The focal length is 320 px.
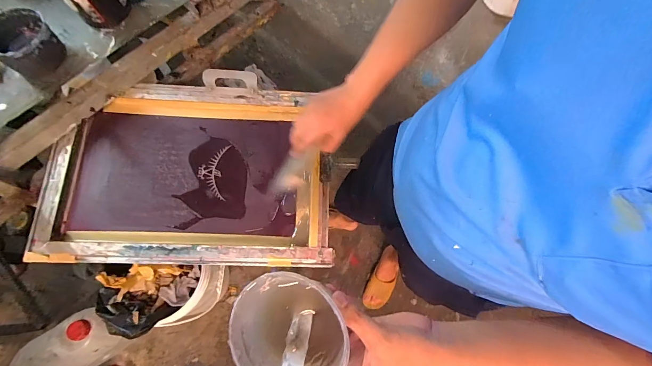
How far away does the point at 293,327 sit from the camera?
0.340m

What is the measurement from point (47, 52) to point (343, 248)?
1.074 m

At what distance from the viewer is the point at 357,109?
0.496 metres

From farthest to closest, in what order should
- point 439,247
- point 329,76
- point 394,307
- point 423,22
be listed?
point 329,76 → point 394,307 → point 423,22 → point 439,247

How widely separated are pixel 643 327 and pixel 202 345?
50.00 inches

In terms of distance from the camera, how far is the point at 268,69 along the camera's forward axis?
1655 mm

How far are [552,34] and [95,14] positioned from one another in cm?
73.7

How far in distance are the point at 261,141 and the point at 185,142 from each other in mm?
167

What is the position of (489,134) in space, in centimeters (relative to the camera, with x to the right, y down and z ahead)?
(14.0, -4.1, 27.0)

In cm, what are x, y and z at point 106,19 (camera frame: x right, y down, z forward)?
(-42.6, -31.6, 61.2)

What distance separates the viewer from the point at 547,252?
0.830 ft

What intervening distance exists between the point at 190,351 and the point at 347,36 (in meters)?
1.599

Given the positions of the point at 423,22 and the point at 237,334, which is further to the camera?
the point at 423,22

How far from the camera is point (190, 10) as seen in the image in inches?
27.07

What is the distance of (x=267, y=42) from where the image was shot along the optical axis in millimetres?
1593

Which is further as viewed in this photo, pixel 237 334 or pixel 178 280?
pixel 178 280

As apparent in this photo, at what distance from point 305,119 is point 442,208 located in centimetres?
28.9

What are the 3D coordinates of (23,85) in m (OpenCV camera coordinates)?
(-0.542, -0.174, 0.566)

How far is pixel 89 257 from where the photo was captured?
0.601m

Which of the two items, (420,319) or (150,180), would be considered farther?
(150,180)

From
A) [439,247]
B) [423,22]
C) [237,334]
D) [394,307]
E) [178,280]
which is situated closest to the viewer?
[237,334]

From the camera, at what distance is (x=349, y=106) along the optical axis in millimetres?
496

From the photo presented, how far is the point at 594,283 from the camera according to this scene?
22.8cm
